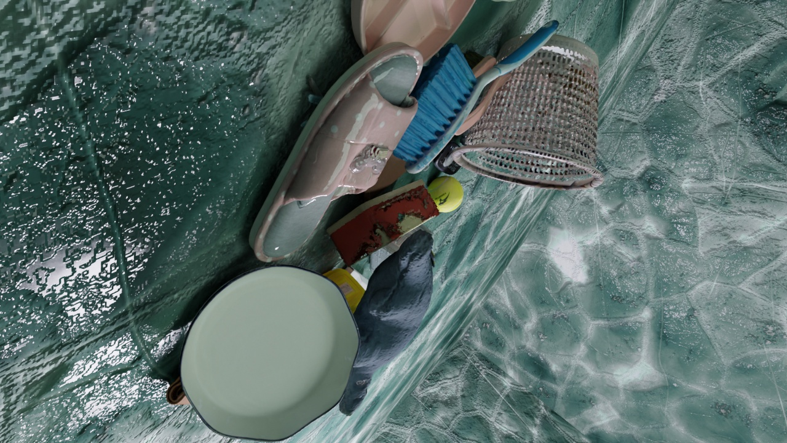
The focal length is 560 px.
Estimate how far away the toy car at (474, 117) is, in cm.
95.4
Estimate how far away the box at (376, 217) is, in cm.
79.6
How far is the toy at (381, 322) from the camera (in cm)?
77.3
